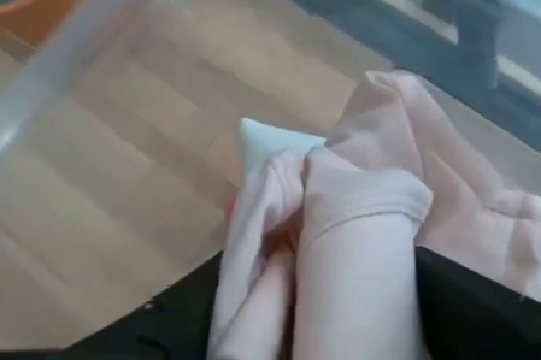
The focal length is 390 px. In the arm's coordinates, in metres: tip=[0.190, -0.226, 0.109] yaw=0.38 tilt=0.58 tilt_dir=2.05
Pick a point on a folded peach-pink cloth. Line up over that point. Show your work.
Folded peach-pink cloth: at (352, 285)
Spot straight below the gripper: (331, 262)
Error right in the image ≈ 0.004 m
Error up in the image ≈ -0.006 m
Image right, in the arm's axes = (cos(yaw), sin(yaw)) = (cos(0.38), sin(0.38)) = (0.929, 0.371)
Image up, in the arm's axes = (-sin(yaw), cos(yaw)) = (-0.371, 0.929)
Move = error right × image right + error up × image up = 0.004 × (0.929, 0.371) + (-0.006) × (-0.371, 0.929) = (0.006, -0.004) m
Target = tip + move = (0.190, -0.226) + (0.006, -0.004) = (0.196, -0.230) m
Distance to move = √(0.006² + (-0.004)²) = 0.007 m
Lined up already (within 0.02 m)? 0.007 < 0.02, so yes
